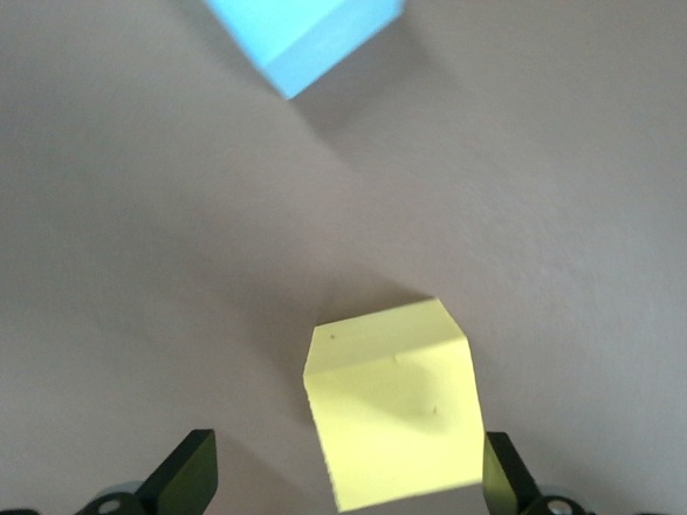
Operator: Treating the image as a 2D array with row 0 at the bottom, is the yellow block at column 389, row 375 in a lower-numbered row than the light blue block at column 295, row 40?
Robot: Yes
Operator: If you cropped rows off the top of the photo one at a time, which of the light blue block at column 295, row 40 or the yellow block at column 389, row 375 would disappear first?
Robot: The light blue block
